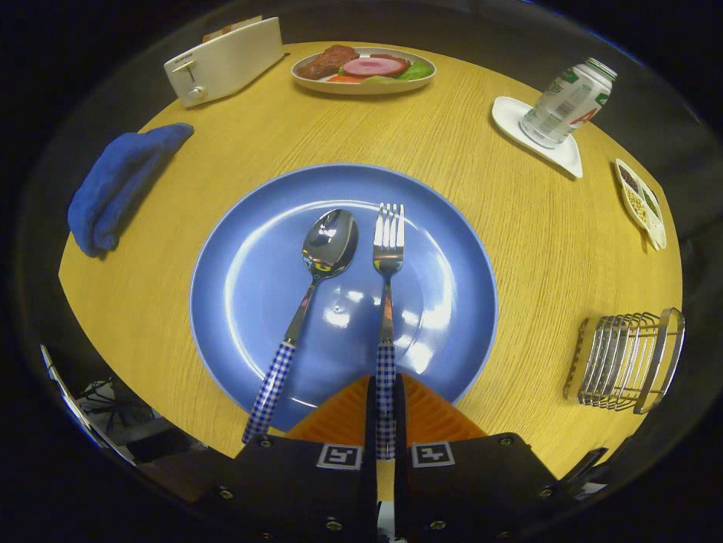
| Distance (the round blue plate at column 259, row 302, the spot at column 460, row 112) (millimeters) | 317 |
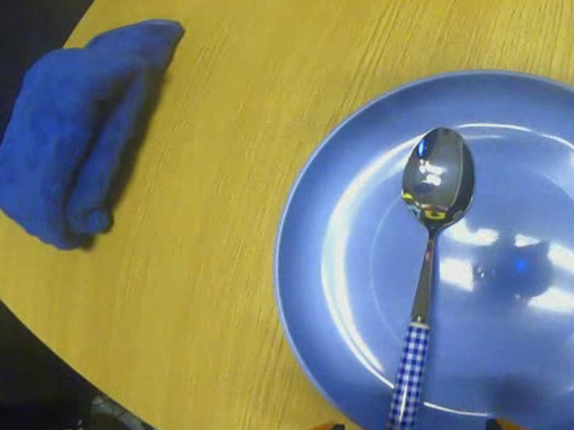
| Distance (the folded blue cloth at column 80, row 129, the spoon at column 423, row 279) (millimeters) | 250 |
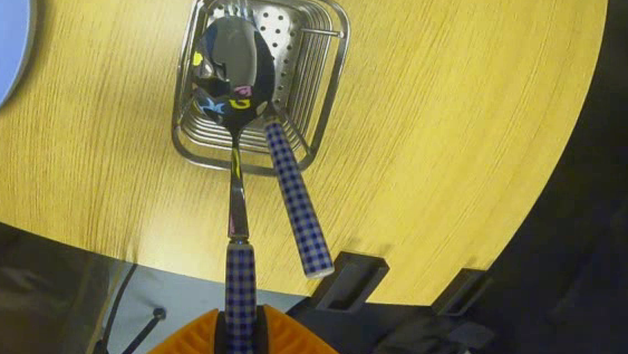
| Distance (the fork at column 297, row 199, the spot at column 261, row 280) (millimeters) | 231 |
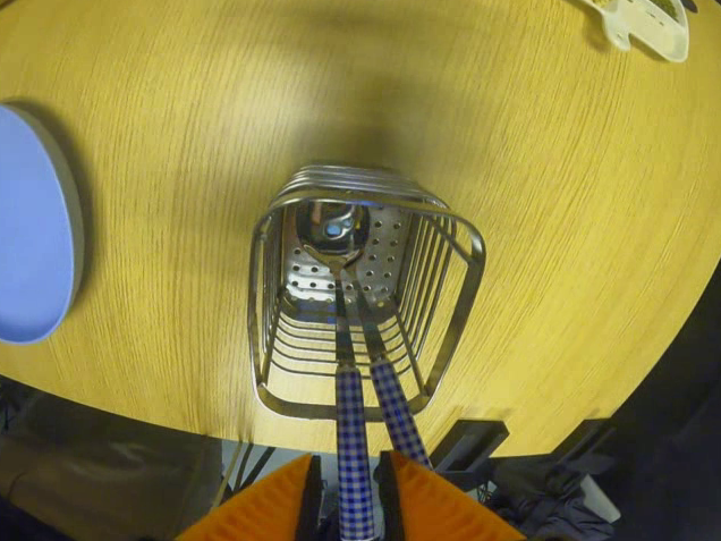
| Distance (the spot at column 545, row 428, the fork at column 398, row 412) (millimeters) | 319 |
